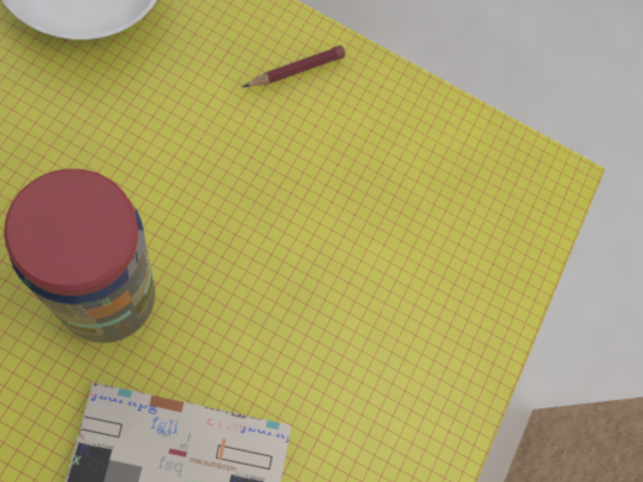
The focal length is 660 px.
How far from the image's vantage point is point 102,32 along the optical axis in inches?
19.56

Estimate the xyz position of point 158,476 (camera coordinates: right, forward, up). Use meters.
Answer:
(-0.105, 0.414, -0.152)

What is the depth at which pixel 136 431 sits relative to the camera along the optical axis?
0.420m

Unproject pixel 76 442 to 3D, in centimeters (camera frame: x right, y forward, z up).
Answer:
(-15.8, 41.1, -13.0)

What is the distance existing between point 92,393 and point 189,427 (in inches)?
2.67

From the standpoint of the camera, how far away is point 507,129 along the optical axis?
557mm

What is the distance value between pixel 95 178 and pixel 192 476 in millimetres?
211

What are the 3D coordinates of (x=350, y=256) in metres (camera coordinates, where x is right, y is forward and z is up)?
(0.021, 0.497, -0.012)

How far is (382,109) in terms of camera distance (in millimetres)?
540

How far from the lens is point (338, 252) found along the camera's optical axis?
0.496 meters

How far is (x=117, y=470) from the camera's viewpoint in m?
0.410

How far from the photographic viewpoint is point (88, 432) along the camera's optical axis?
0.414 meters

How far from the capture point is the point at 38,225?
0.307 meters

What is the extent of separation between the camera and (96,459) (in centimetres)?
41.0
